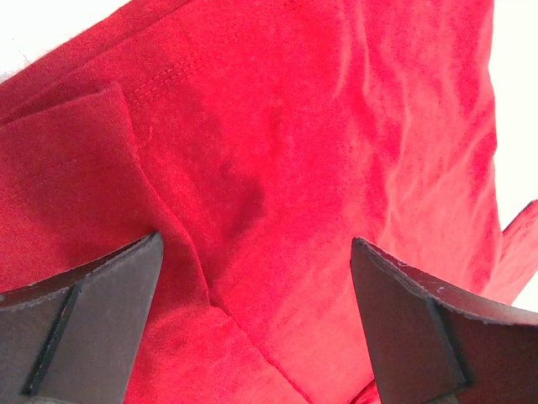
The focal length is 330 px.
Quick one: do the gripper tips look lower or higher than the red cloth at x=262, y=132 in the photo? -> lower
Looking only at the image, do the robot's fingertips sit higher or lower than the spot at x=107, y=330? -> higher
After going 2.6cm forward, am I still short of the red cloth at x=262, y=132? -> yes
